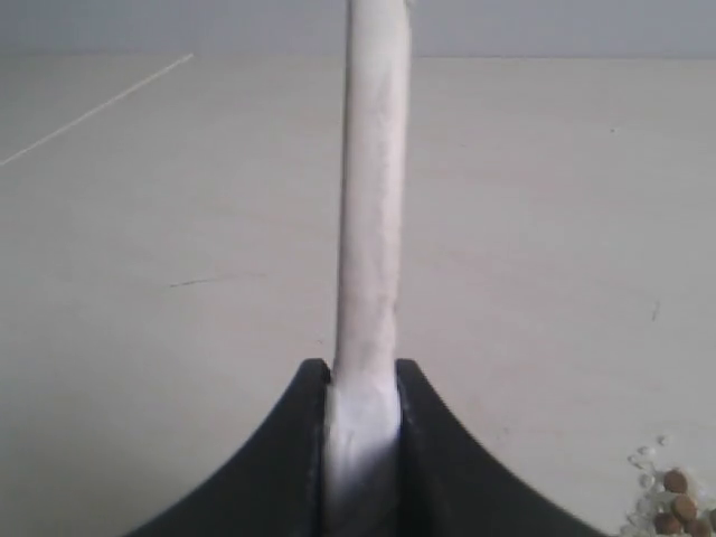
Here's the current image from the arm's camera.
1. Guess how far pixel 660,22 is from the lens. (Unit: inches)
17.2
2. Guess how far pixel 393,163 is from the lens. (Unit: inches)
3.6
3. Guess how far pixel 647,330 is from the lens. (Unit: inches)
9.9
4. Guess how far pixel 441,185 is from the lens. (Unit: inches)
14.8
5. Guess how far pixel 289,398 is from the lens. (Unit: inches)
3.8
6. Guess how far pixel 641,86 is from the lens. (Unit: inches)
16.7
